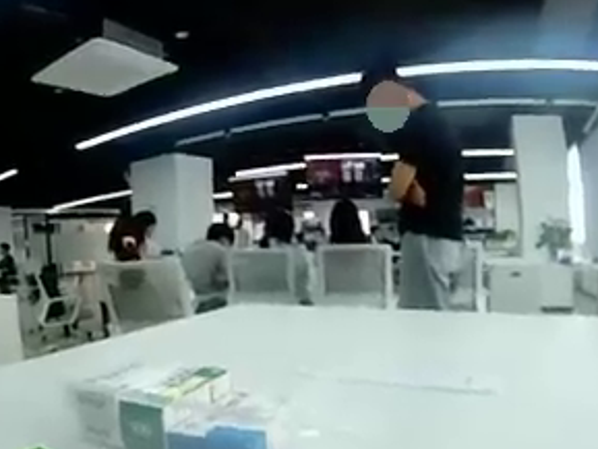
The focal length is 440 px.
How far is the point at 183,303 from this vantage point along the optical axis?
184.1 centimetres

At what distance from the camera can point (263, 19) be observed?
334.8cm

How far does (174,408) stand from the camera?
0.346m

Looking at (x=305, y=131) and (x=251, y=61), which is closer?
(x=251, y=61)

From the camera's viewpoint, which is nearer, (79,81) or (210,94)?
(79,81)

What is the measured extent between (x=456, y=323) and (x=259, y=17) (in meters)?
3.112

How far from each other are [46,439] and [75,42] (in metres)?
3.265

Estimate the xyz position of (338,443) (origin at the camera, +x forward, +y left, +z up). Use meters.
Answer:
(0.376, -0.044, -0.203)

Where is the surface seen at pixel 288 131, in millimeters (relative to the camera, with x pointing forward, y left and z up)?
(5343, 99, 1149)

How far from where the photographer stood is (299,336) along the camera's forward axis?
0.857 meters

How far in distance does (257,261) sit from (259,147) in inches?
106.61

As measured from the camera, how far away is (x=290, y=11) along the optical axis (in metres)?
3.275

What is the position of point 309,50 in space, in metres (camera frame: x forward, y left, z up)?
(3.946, -0.153, 1.651)

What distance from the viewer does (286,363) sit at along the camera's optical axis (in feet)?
2.165

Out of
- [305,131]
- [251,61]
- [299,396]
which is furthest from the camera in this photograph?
[305,131]

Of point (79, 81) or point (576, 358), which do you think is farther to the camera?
point (79, 81)

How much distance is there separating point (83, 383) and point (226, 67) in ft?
13.383

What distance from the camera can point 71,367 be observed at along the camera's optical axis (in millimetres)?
624

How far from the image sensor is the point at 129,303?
1830 millimetres

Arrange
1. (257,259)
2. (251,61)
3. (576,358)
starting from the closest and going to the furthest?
(576,358) < (257,259) < (251,61)

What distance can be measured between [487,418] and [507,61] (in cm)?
467.7

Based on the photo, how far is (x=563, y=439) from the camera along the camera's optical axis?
0.342 metres

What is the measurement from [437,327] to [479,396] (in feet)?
1.353
